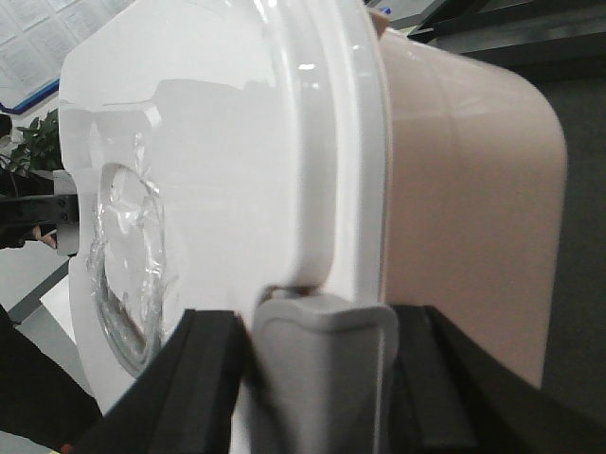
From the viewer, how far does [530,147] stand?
138 millimetres

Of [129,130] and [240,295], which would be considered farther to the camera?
[129,130]

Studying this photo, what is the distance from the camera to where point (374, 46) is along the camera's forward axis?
0.10 meters

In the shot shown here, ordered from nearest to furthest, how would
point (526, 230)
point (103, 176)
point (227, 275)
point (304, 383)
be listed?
1. point (304, 383)
2. point (227, 275)
3. point (526, 230)
4. point (103, 176)

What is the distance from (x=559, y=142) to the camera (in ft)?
0.49

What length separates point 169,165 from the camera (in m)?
0.14

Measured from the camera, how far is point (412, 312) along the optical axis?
0.335 feet

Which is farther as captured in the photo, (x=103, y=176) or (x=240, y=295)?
(x=103, y=176)

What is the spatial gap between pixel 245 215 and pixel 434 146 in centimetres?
4.8

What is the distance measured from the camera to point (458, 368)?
85 mm

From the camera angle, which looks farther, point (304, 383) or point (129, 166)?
point (129, 166)

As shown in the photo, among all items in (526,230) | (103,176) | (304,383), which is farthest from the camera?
(103,176)

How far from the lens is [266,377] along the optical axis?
0.10 meters

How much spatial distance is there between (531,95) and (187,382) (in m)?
0.13

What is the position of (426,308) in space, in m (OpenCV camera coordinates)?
(0.027, 0.021, 0.104)

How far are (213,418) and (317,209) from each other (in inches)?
1.81

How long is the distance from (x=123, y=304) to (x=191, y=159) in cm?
10.6

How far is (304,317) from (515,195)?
0.08 m

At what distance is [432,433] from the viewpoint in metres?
0.07

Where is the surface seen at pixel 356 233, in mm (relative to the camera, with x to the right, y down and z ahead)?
(11, 5, 100)

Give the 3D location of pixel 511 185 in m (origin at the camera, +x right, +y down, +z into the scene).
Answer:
(0.058, -0.007, 0.131)

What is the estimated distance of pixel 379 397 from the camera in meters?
0.09

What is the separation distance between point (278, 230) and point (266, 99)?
31 millimetres
